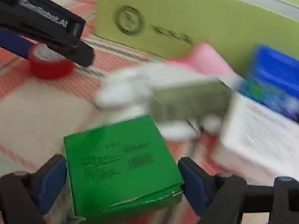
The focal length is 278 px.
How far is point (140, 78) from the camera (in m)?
0.23
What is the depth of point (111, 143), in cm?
13.6
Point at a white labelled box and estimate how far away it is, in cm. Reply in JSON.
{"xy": [280, 154], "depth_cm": 16.2}
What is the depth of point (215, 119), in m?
0.21
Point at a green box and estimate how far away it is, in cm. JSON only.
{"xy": [121, 173], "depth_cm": 12.3}
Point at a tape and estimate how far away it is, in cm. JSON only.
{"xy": [49, 63], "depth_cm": 23.7}
